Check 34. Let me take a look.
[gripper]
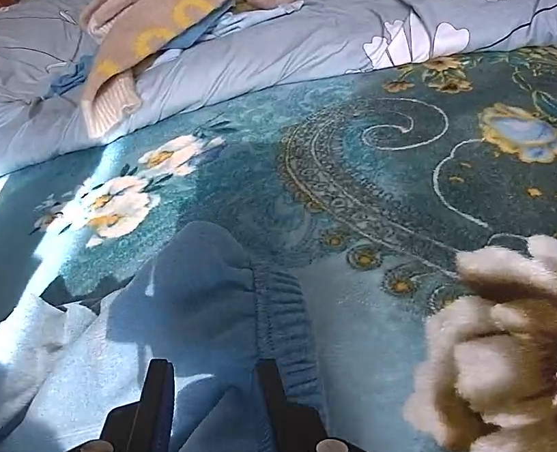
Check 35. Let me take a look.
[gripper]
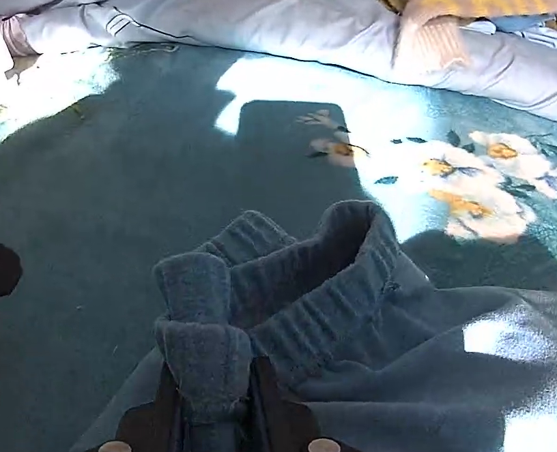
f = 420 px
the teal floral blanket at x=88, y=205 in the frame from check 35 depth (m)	0.263
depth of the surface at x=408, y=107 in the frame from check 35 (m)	0.358
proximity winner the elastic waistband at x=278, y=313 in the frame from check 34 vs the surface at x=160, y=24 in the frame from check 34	elastic waistband at x=278, y=313 in the frame from check 34
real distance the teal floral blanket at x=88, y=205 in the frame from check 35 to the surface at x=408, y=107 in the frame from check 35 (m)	0.281
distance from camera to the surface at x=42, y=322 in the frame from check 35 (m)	0.194
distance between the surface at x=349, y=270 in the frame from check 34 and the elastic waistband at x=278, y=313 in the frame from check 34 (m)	0.078
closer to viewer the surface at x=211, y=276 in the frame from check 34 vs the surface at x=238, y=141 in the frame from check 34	surface at x=211, y=276 in the frame from check 34
